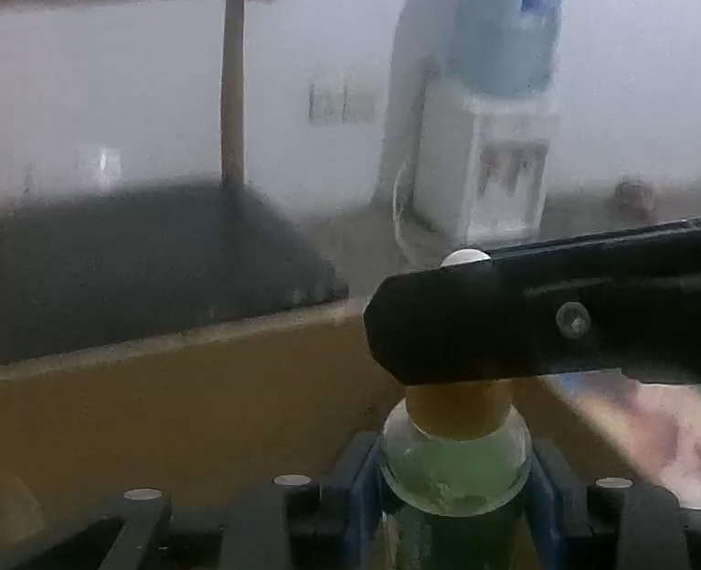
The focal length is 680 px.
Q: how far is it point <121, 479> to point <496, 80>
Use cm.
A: About 137.5cm.
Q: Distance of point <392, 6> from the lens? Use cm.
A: About 152.3cm.
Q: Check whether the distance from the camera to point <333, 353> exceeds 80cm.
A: No.
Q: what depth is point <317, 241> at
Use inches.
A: About 62.9in.
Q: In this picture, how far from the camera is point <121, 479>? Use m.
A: About 0.317m.
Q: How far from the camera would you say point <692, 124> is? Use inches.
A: About 75.2in.
